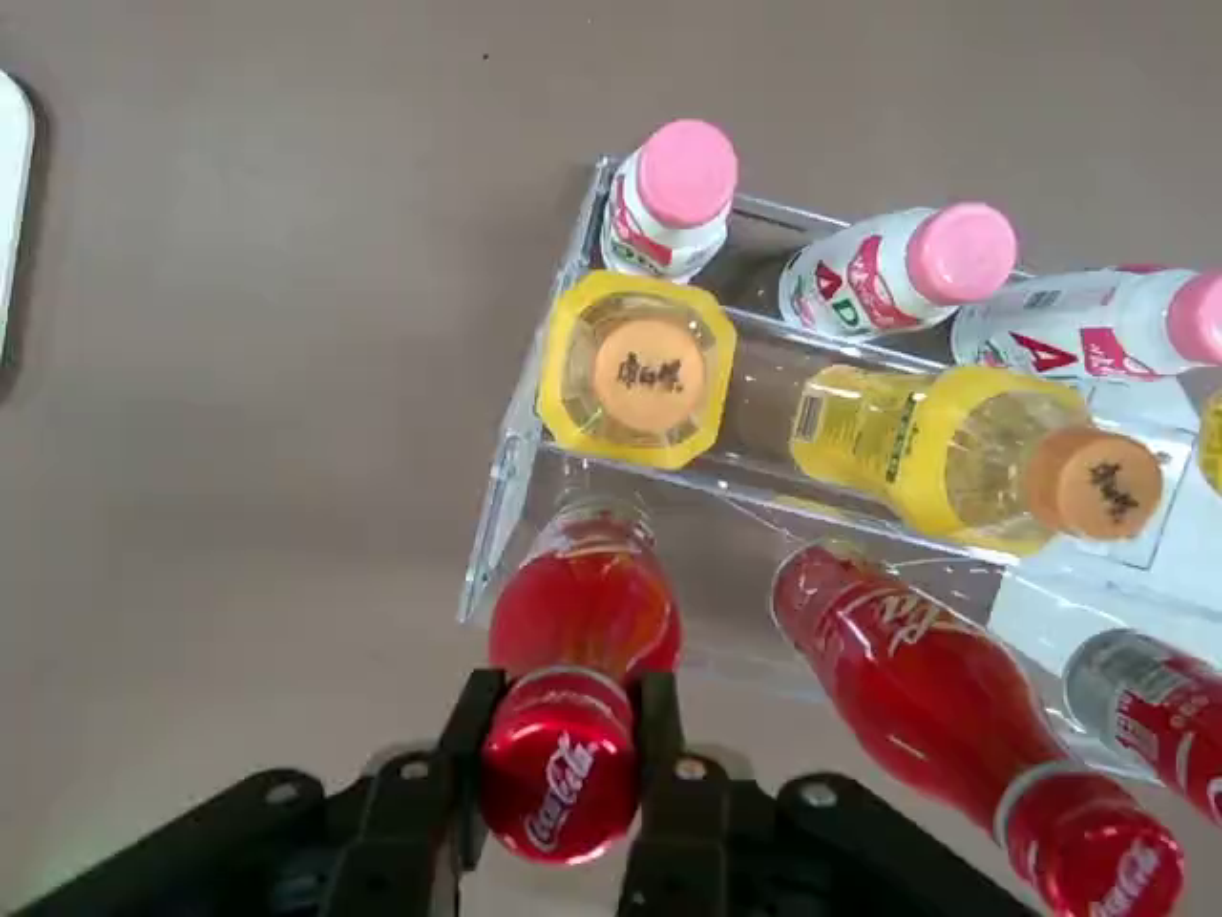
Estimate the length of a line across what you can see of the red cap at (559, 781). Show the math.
True size ~ 3.2 cm
Endpoints: (559, 667), (559, 862)
Size in the image = 862 - 667 = 195 px
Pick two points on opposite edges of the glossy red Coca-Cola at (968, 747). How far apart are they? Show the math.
True size ~ 3.9 cm
Endpoints: (928, 793), (1025, 682)
Size in the image = sqrt((1025 - 928)**2 + (793 - 682)**2) = 147 px
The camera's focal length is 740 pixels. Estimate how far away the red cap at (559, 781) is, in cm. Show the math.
Distance from the camera = focal length * true size / size in the image = 740 * 3.2 / 195 = 12.1 cm
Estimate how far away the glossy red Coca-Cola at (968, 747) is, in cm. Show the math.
Distance from the camera = focal length * true size / size in the image = 740 * 3.9 / 147 = 19.6 cm
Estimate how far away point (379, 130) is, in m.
0.469
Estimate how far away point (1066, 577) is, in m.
0.405
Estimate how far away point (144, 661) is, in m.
0.514
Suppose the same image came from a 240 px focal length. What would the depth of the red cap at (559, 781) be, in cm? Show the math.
Distance from the camera = focal length * true size / size in the image = 240 * 3.2 / 195 = 3.9 cm
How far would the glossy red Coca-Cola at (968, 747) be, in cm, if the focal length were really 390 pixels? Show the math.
Distance from the camera = focal length * true size / size in the image = 390 * 3.9 / 147 = 10.3 cm
